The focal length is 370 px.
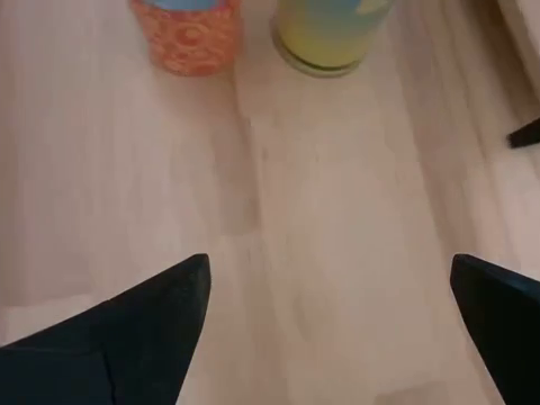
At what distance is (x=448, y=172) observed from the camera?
0.775ft

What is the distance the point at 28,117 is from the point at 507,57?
1.077ft

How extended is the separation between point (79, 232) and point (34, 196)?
0.031 meters

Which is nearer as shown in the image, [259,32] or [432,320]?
[432,320]

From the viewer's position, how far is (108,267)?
7.98 inches

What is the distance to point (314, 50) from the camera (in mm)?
221

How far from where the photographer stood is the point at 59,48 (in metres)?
0.229

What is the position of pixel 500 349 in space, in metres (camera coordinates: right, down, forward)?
(0.054, 0.034, 0.080)

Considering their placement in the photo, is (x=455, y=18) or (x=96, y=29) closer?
(x=96, y=29)

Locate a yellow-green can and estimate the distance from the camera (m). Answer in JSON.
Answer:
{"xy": [333, 34], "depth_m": 0.203}

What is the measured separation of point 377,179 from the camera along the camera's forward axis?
0.754 ft

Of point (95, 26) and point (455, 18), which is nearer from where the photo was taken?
point (95, 26)

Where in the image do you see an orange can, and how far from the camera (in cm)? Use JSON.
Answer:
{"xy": [187, 33], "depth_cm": 19.3}

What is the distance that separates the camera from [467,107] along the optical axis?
0.819 feet

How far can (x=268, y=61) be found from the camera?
24.2 centimetres

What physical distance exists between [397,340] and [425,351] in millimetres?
19

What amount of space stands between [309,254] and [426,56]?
0.556ft

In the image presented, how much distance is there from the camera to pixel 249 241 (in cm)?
21.3

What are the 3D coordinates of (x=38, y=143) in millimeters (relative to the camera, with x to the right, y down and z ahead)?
(-129, -33, 215)
